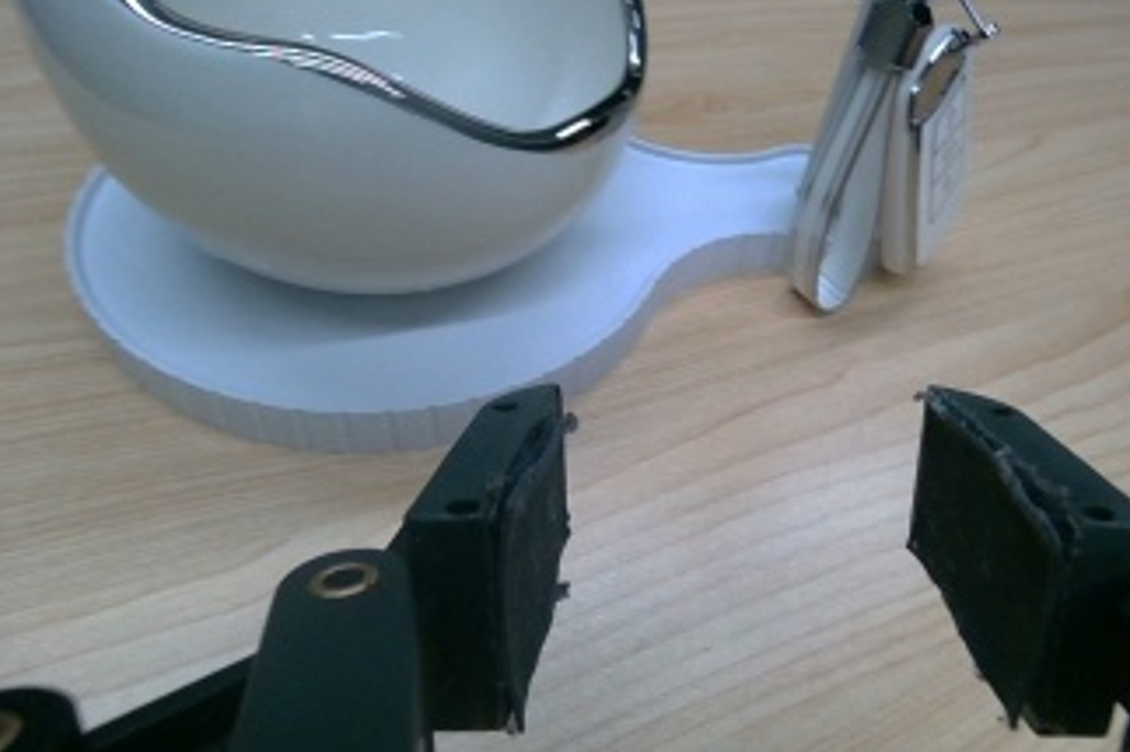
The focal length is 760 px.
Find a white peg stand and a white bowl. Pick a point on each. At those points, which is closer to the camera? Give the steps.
White peg stand: pixel (320, 372), depth: about 18.6 cm
White bowl: pixel (365, 131), depth: about 14.2 cm
Comparison: 14.2 < 18.6
Closer: white bowl
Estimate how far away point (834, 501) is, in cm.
20.1
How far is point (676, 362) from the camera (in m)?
0.23
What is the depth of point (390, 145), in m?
0.14
